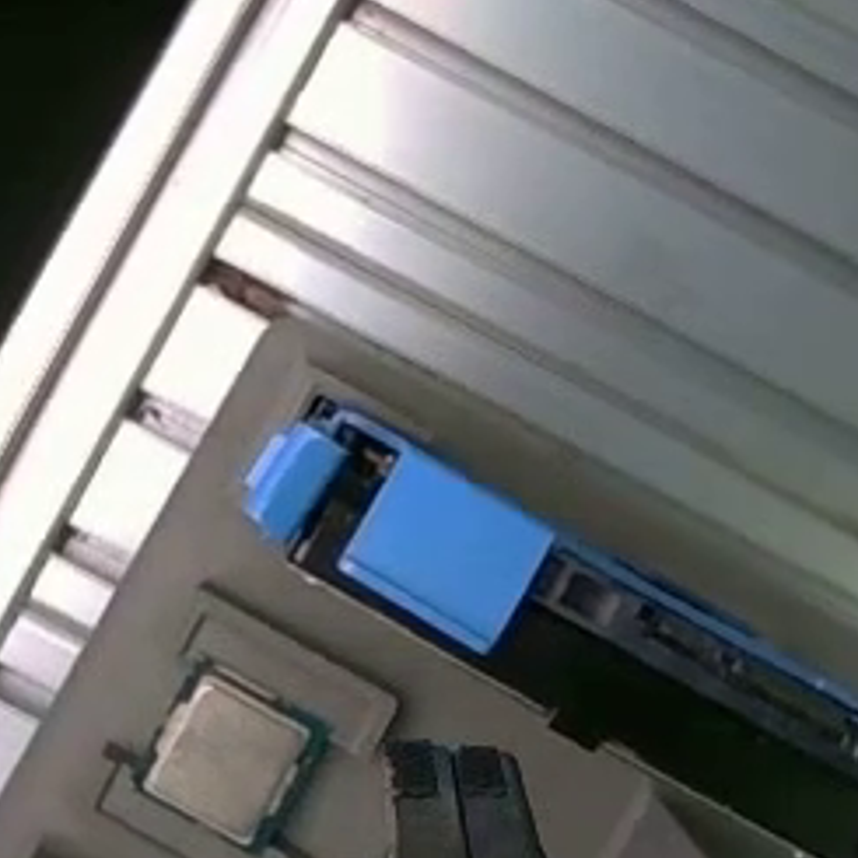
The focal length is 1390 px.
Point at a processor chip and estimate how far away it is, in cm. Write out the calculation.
Location: (232, 758)
Edges: (164, 722), (296, 795)
Apparent size = √((296 − 164)² + (795 − 722)²) = 151 px
Real size ≈ 3.7 cm
Depth = focal length × real size ÷ apparent size = 1390 × 3.7 ÷ 151 = 34.1 cm
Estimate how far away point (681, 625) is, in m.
0.21
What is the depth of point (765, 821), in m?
0.21
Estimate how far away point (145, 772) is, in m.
0.34
